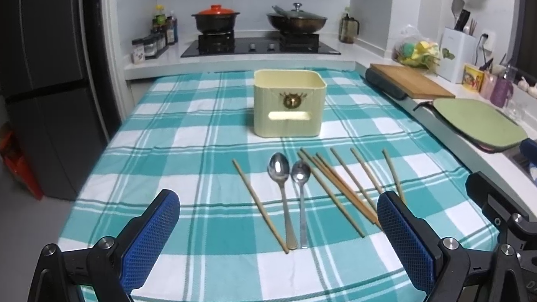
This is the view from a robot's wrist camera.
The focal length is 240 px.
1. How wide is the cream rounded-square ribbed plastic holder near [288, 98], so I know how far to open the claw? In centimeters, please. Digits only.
15.3
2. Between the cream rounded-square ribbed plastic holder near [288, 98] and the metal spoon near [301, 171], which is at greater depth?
cream rounded-square ribbed plastic holder
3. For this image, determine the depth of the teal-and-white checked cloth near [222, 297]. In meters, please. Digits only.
0.225
